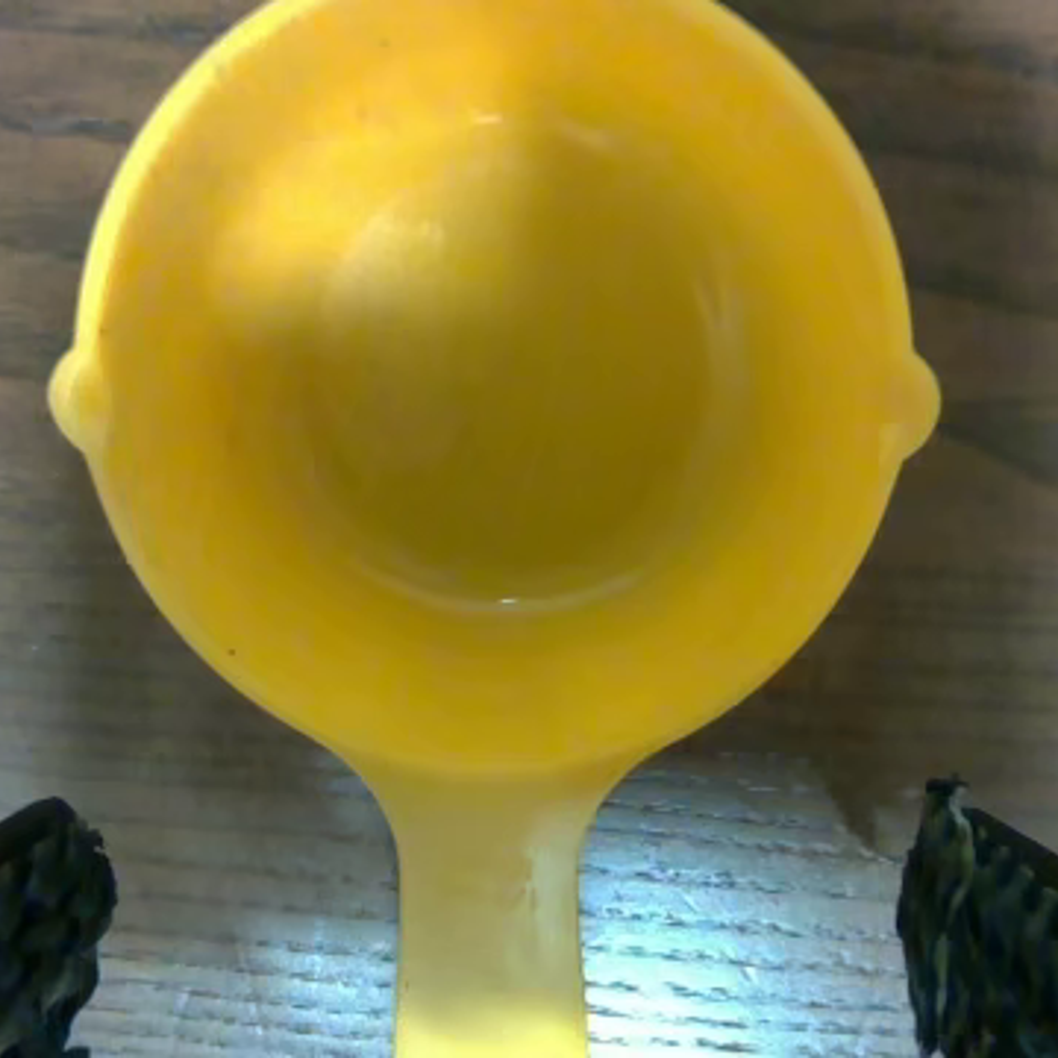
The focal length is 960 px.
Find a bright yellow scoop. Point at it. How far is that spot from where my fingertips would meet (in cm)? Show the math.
Where the fingertips would meet: pixel (502, 868), depth ≈ 9.5 cm
Bright yellow scoop: pixel (489, 383), depth ≈ 10.2 cm
Ahead = object depth − fingertip depth = 10.2 − 9.5 = 0.7 cm
Right of the fingertips ≈ -0.1 cm
Down from the fingertips ≈ -4.9 cm
Total distance = √(ahead² + right² + down²) = √(0.7² + (-0.1)² + (-4.9)²) = 5.0 cm
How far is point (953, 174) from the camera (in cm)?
10.2
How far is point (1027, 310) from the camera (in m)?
0.103
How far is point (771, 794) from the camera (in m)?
0.109
